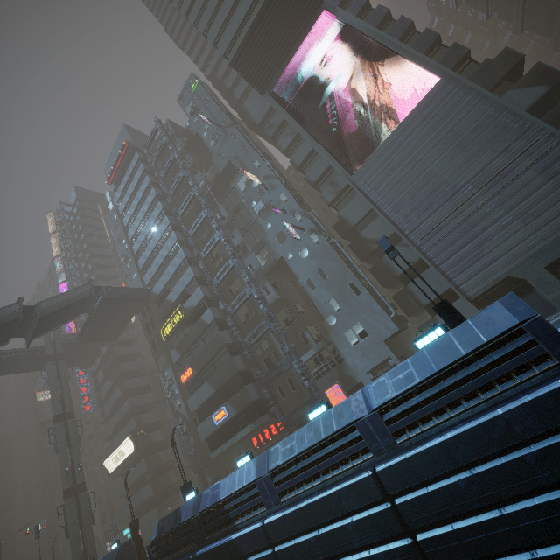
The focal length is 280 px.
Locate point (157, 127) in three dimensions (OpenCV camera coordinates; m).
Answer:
(-17.94, -22.44, 41.16)

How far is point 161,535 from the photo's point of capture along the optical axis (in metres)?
16.7

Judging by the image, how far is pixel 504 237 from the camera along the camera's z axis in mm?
16219

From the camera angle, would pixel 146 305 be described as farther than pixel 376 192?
Yes

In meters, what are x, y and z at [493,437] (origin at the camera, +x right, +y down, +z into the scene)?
(5.57, 4.09, 7.29)

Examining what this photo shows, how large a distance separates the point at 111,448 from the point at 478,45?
124925mm

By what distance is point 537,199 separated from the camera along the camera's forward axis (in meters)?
15.5

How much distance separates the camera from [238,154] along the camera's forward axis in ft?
109

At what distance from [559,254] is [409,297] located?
8.89m

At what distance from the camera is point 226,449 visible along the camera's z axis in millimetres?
26672

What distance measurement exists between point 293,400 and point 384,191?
19.6m

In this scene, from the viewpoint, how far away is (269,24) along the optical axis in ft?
86.3

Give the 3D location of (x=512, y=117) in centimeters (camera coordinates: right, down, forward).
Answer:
(1361, -951, 1641)

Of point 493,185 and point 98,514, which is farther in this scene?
point 98,514

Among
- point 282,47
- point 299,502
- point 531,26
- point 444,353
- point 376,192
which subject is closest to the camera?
point 444,353

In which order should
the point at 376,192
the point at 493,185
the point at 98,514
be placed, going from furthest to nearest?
the point at 98,514 > the point at 376,192 > the point at 493,185

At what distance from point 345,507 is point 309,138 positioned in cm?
2578

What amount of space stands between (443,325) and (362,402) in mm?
4029

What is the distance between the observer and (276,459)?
12250 millimetres

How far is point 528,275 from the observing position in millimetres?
15461

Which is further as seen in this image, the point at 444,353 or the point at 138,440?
the point at 138,440

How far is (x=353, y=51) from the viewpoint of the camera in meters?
33.4

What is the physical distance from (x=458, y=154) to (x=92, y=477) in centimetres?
7714
